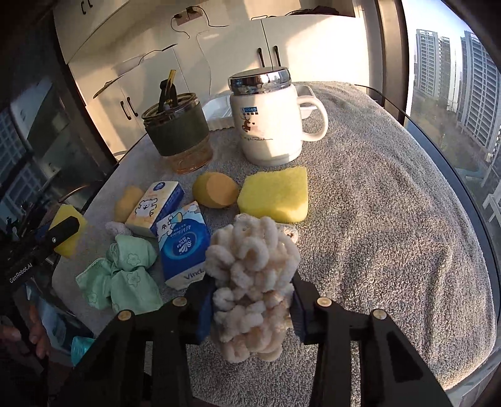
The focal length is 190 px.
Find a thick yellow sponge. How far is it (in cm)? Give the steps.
Position in the image: (277, 195)
Opposite edges: (237, 198), (307, 193)
Size in pixels = √((307 - 237)² + (198 - 193)²) = 70 px
True size ≈ 6.5 cm
Distance = focal length · true size / size in pixels = 190 · 6.5 / 70 = 17.6 cm
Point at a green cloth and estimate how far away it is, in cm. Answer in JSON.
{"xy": [117, 281], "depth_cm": 13.5}
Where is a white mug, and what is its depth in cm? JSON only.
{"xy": [266, 117], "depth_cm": 19.3}
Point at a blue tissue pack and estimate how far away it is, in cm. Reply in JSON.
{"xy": [183, 232], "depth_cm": 16.8}
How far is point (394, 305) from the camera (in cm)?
10.7
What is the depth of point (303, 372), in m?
0.097
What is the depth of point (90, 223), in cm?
27.7
